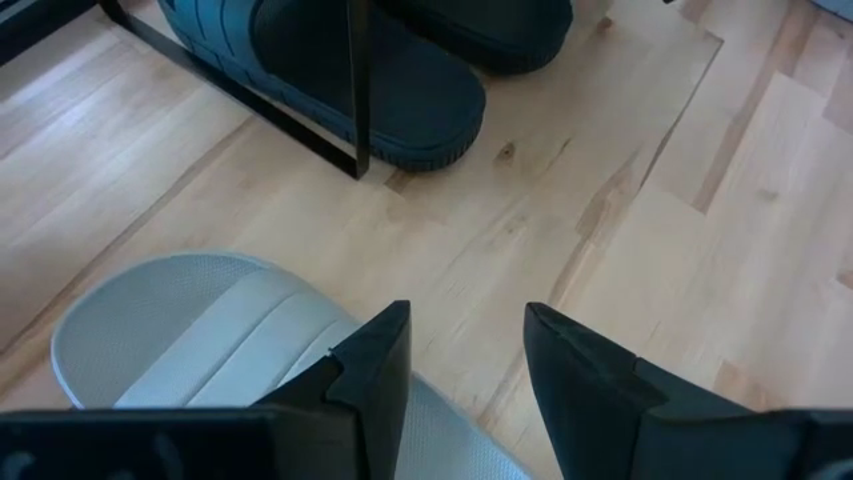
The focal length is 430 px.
Need depth of the light grey slide near (203, 327) from the camera. In centimetres, please. Format: JSON
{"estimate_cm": 17.8}

Looking at the image, how far left or right of the fingertips is the black slide near (273, 42), in centimetres? Format: JSON Use signs: + is left.
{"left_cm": 10.8}

sideways + vertical offset from gripper axis to the light grey slide near (203, 327)
In centimetres, please. Format: JSON Count left and up as positive.
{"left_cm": 10.5, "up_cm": -3.8}

depth from camera for the black slide near (273, 42)
In centimetres, please. Format: JSON
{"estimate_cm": 26.5}

